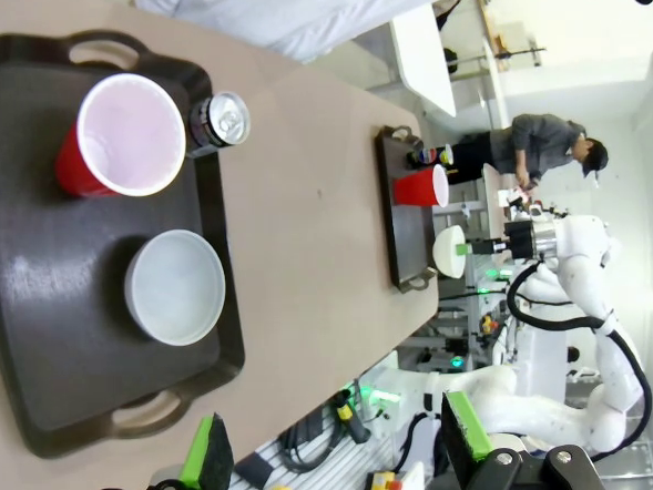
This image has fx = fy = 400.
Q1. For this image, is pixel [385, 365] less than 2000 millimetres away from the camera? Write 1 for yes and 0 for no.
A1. 1

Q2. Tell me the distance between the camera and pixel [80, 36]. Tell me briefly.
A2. Estimated at 303 millimetres.

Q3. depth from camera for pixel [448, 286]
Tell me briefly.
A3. Looks like 2365 millimetres.

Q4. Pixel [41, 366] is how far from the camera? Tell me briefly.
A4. Somewhere near 286 millimetres.

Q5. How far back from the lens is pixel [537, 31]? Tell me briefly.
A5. Somewhere near 3898 millimetres.

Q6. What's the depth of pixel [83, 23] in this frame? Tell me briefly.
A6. Depth: 329 millimetres.

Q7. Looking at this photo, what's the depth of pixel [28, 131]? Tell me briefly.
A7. Looks like 288 millimetres.

